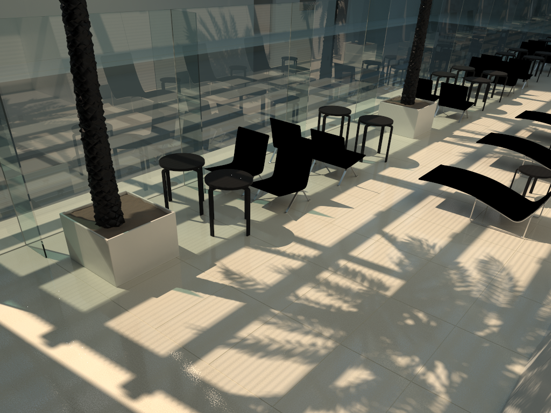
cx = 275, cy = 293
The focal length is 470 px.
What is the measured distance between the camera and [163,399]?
168 inches

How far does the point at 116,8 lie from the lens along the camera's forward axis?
710 inches

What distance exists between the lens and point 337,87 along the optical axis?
35.0 feet

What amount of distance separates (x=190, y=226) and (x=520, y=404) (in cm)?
494

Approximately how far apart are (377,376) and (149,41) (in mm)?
5544

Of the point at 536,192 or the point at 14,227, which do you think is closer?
the point at 14,227

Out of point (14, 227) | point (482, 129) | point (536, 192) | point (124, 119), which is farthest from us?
point (482, 129)

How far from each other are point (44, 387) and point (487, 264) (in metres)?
5.60

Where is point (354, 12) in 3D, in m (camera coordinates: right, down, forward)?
(1.69, -6.04, 10.06)

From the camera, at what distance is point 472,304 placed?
18.5ft

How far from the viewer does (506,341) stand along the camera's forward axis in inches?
202

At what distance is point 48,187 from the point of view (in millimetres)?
6300

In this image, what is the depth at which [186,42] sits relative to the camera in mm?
6740

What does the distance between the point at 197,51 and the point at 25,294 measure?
4.09m

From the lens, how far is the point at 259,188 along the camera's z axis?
7.37 m

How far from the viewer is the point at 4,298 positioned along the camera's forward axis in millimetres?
5402

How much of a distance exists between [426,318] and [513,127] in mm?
9125

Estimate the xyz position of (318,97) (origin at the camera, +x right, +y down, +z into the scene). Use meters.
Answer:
(0.94, -4.30, 10.26)

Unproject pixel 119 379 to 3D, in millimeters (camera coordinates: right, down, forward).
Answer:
(-1483, 813, 4451)

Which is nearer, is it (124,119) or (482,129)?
(124,119)

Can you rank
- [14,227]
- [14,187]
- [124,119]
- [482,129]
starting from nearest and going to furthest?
[14,187] < [14,227] < [124,119] < [482,129]

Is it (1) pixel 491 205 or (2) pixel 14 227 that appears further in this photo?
(1) pixel 491 205

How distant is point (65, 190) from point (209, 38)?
10.8ft
